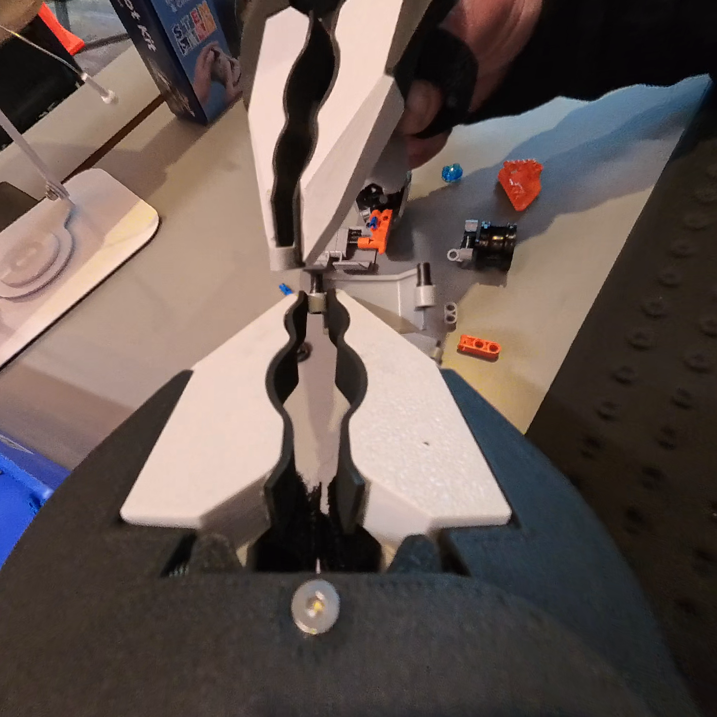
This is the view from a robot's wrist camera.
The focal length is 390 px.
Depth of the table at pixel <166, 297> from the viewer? Around 303 millimeters.
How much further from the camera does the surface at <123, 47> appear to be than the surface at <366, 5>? Around 2047 millimeters.
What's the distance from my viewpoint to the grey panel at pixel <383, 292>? Around 162 millimeters.
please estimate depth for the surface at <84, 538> Around 58 millimeters.
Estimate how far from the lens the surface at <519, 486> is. Around 73 millimeters.
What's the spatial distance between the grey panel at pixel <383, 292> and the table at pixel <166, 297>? Around 221 millimeters.
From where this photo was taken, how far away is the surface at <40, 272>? Around 324 millimeters.
